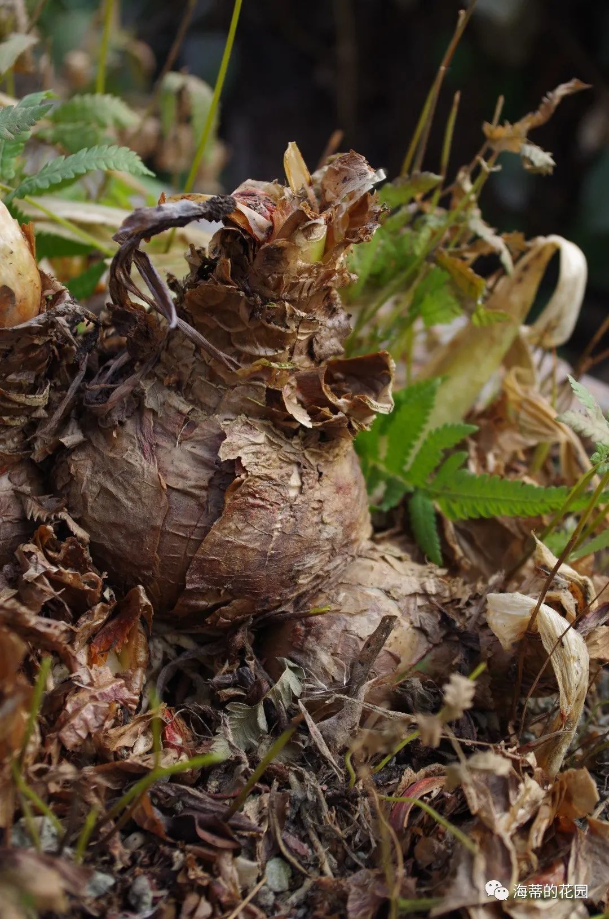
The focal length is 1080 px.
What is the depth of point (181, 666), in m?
0.330
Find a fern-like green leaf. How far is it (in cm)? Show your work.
Location: (79, 168)
Edge pixels: (7, 196), (136, 154)
Size in the image = √((136 − 7)² + (196 − 154)²) = 136 px
True size ≈ 4.1 cm
Depth = focal length × true size / size in the image = 1080 × 4.1 / 136 = 32.6 cm
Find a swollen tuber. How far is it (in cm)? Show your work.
Location: (232, 406)
Edge pixels: (184, 612), (291, 171)
Size in the image = √((291 − 184)² + (612 − 171)²) = 454 px
True size ≈ 13.2 cm
Depth = focal length × true size / size in the image = 1080 × 13.2 / 454 = 31.4 cm
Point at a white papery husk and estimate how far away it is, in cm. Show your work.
Location: (560, 659)
Edge pixels: (521, 595), (560, 766)
Size in the image = √((560 − 521)² + (766 − 595)²) = 175 px
True size ≈ 5.1 cm
Depth = focal length × true size / size in the image = 1080 × 5.1 / 175 = 31.5 cm
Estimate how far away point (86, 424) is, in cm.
32.3
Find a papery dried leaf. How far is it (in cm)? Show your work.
Location: (498, 337)
Edge pixels: (429, 425), (559, 244)
Size in the image = √((559 − 429)² + (425 − 244)²) = 223 px
True size ≈ 8.9 cm
Depth = focal length × true size / size in the image = 1080 × 8.9 / 223 = 43.1 cm
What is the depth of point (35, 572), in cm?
29.8
